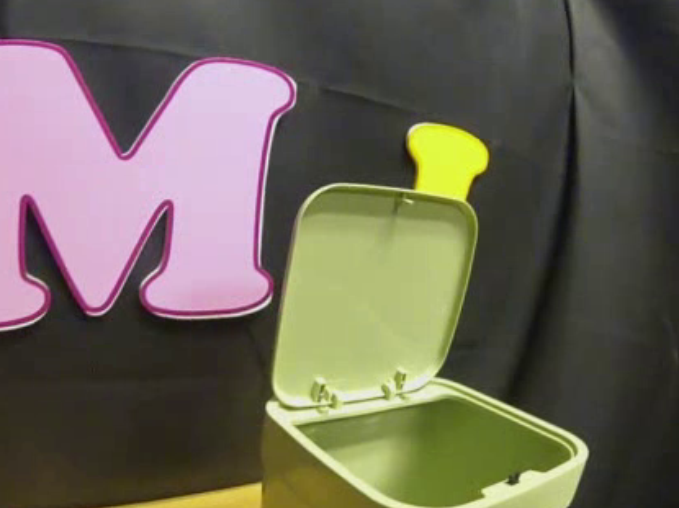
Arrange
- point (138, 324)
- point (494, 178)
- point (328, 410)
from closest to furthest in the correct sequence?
point (328, 410) < point (138, 324) < point (494, 178)

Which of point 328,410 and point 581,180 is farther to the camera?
point 581,180

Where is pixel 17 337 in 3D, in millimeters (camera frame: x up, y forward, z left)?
(-85, 431, 309)

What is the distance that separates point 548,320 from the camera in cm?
90.2

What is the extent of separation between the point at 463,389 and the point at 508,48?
25.61 inches

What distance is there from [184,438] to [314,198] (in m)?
0.38

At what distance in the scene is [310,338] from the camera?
0.41 meters

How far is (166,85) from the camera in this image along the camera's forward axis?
0.48 metres

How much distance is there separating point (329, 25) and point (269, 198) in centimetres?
25.6

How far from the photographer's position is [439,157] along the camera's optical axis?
70.6cm

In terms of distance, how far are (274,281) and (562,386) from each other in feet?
1.97

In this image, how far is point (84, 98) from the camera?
1.405 ft

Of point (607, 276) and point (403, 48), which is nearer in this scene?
point (403, 48)

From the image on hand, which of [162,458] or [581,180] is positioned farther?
[581,180]

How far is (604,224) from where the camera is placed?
2.840 feet

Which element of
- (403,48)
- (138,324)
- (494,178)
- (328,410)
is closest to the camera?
(328,410)

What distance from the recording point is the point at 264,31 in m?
0.53

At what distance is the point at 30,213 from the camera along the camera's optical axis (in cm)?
42.0

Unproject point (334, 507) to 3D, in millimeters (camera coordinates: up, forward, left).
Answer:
(-172, 288, -6)

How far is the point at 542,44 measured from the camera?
85.7 cm

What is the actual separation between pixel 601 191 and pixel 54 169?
0.87 m

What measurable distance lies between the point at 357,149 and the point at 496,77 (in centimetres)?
33.8

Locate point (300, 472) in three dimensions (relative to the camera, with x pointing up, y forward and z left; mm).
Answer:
(-168, 329, 20)
